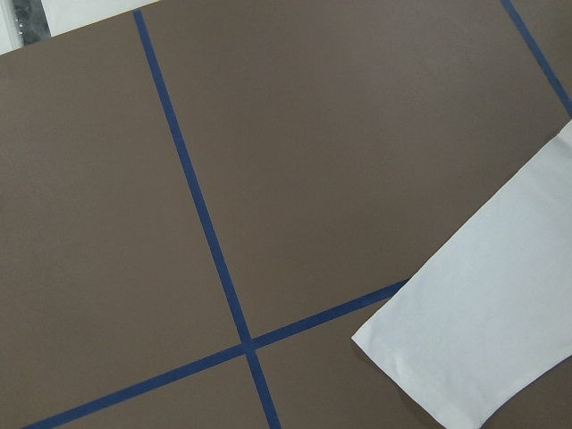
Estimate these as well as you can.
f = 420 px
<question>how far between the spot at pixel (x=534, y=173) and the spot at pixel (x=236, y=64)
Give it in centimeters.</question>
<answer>About 33.2 cm.</answer>
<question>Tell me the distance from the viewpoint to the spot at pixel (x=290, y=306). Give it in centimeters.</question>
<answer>Its depth is about 39.4 cm.</answer>
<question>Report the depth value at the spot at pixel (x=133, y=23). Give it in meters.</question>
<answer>It's about 0.472 m away.</answer>
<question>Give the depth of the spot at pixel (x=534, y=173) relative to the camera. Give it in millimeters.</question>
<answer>Estimated at 419 mm.</answer>
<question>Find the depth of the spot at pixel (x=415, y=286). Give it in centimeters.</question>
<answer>It's 39.5 cm away.</answer>
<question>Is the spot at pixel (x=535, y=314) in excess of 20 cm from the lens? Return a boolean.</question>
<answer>True</answer>
